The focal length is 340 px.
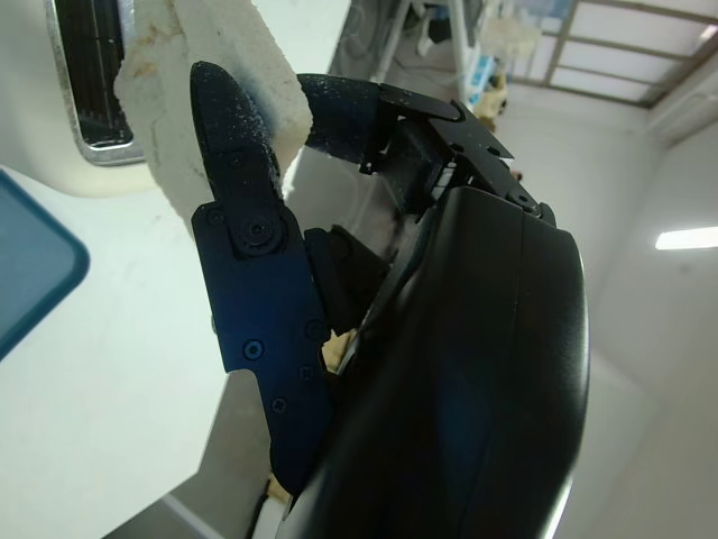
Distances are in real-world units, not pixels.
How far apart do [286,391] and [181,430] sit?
0.684 m

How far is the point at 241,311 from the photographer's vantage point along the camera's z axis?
72mm

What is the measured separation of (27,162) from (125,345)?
0.345 metres

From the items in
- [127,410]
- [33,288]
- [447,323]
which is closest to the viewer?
[447,323]

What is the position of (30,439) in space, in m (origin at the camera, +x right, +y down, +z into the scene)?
(-0.359, 0.196, 0.369)

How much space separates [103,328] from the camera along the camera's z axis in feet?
1.333

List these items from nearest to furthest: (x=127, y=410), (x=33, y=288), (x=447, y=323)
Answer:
(x=447, y=323) < (x=33, y=288) < (x=127, y=410)

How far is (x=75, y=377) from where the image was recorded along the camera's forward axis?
1.303ft

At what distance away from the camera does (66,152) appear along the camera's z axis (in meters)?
0.173

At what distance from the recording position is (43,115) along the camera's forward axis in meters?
0.161

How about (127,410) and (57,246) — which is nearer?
(57,246)

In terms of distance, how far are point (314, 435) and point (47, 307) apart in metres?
0.394

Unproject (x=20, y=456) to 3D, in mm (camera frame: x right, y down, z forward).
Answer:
(-368, 214, 364)

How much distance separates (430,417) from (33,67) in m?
0.224

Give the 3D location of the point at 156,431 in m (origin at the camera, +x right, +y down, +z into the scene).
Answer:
(-0.322, 0.278, 0.561)

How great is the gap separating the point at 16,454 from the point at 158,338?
19.0cm

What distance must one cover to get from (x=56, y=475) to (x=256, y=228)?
557 mm

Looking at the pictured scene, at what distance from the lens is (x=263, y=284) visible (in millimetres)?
73

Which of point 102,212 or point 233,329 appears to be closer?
point 233,329

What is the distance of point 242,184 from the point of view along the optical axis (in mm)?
77

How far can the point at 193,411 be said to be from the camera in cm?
63.0

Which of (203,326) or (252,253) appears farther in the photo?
(203,326)

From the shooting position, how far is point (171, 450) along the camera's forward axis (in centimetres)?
61.4
